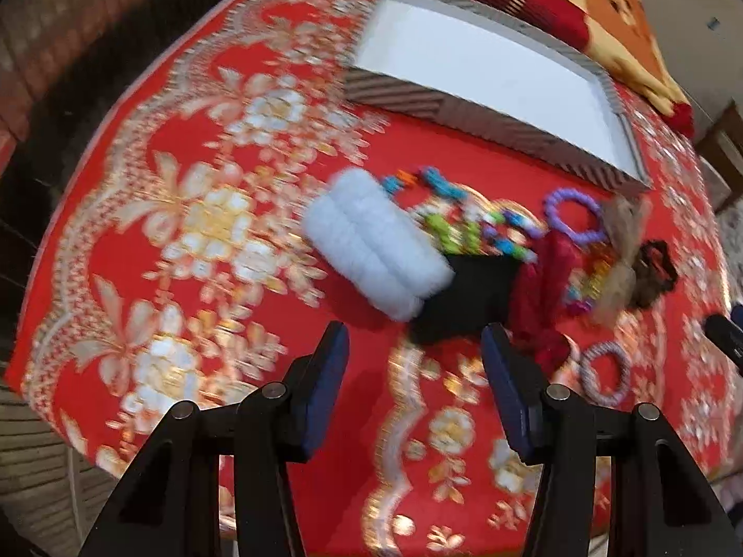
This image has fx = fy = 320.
> Give me the depth of the counter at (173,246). I need it in millimetres. No need to be exact. Use a full sentence.
The counter lies at roughly 164 mm from the camera.
> How wide does the white fluffy scrunchie measure in millimetres? No need to be exact. Use a full sentence.
The real width of the white fluffy scrunchie is roughly 46 mm.
> Along its longest axis, how long is the white fluffy scrunchie in millimetres? No need to be exact. Use a full sentence.
The physical length of the white fluffy scrunchie comes to roughly 80 mm.
> How far off is the white fluffy scrunchie from whoever took this picture in millimetres? No need to be exact. Use a full sentence.
The distance between the lens and the white fluffy scrunchie is 159 mm.
